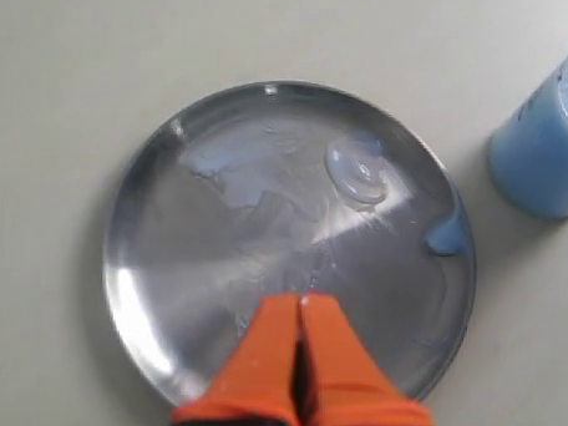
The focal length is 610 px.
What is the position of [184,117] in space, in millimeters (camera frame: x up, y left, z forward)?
(72, 74, 459)

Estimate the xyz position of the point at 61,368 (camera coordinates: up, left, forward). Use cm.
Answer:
(-10.1, 14.5, 41.4)

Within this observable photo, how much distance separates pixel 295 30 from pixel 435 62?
0.119m

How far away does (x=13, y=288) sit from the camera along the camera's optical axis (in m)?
0.426

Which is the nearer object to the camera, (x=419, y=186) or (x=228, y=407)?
(x=228, y=407)

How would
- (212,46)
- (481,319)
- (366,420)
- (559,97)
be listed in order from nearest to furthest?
1. (366,420)
2. (559,97)
3. (481,319)
4. (212,46)

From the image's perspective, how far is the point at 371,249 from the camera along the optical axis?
0.450 metres

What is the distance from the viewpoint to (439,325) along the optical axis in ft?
1.422

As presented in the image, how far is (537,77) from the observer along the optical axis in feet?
1.649

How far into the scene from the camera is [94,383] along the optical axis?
16.23 inches

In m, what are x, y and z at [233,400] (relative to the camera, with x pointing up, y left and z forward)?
(-0.024, 0.006, 0.081)

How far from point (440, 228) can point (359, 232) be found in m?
0.059

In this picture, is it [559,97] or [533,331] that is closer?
[559,97]

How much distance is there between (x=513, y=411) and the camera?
0.425 metres

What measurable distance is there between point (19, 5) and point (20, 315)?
0.246 m

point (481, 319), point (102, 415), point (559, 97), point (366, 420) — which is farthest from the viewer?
point (481, 319)

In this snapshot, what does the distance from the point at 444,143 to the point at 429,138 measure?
0.012 m

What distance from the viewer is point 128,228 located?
433 mm

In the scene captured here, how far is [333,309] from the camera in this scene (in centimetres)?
11.0

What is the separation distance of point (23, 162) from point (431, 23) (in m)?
0.344

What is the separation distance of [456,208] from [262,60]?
192mm

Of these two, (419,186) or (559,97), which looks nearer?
(559,97)

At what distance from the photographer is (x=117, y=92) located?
47.3 cm
